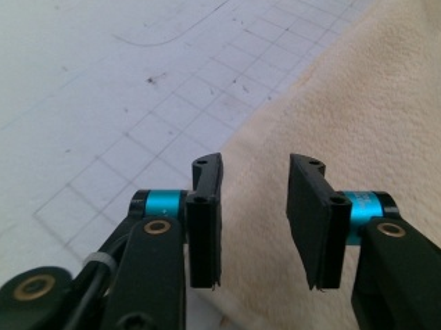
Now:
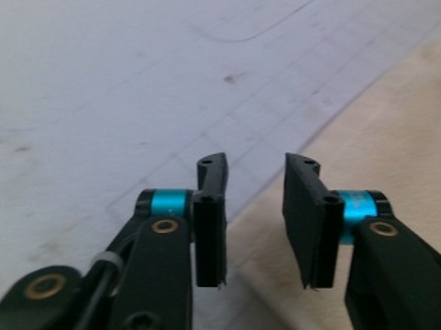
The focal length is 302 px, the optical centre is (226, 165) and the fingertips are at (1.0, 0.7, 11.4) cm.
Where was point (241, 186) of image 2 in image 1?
[163, 177]
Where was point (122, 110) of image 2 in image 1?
[47, 122]
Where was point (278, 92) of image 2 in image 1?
[197, 86]
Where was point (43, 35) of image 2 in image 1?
out of view
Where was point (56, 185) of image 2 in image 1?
out of view
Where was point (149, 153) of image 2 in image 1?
[73, 158]
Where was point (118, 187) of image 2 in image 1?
[44, 194]
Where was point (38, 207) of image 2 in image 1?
out of view
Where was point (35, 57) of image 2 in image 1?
out of view
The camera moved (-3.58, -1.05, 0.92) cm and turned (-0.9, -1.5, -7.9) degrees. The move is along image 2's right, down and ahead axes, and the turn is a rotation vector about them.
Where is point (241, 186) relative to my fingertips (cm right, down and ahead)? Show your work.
Same point in image 1: (163, 177)
Lens distortion: small
Corrected for the turn = (163, 177) rotated by (0.9, 1.5, 7.9) degrees = (170, 164)
Parallax in x = 170 - 241 = -71 px
Pixels from centre = 170 - 226 = -56 px
Depth = (focal length * move right - pixels from centre * move ahead) / parallax = (302 * (-3.58) - (-56) * 0.92) / (-71) = (-1081.16 - (-51.52)) / (-71) = -1029.64 / (-71) = 14.5 cm
Right of the camera = (x - centre x) * depth / focal length = (241 - 226) * 14.5 / 302 = 0.7 cm
Down from the camera = (y - centre y) * depth / focal length = (186 - 165) * 14.5 / 302 = 1.0 cm
From the fingertips = (right, down, depth) - fingertips = (0.7, 1.0, 14.5) - (1.0, 0.7, 11.4) = (-0.3, 0.3, 3.1) cm
Between the fingers? no
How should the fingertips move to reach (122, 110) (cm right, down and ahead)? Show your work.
Same point in image 1: (47, 122)
Lens distortion: small
Corrected for the turn = (47, 122) rotated by (0.9, 1.5, 7.9) degrees = (65, 94)
Parallax in x = 65 - 122 = -57 px
Pixels from centre = 65 - 226 = -161 px
Depth = (focal length * move right - pixels from centre * move ahead) / parallax = (302 * (-3.58) - (-161) * 0.92) / (-57) = (-1081.16 - (-148.12)) / (-57) = -933.04 / (-57) = 16.4 cm
Right of the camera = (x - centre x) * depth / focal length = (122 - 226) * 16.4 / 302 = -5.6 cm
Down from the camera = (y - centre y) * depth / focal length = (110 - 165) * 16.4 / 302 = -3.0 cm
From the fingertips = (right, down, depth) - fingertips = (-5.6, -3.0, 16.4) - (1.0, 0.7, 11.4) = (-6.6, -3.7, 5.0) cm
Between the fingers? no
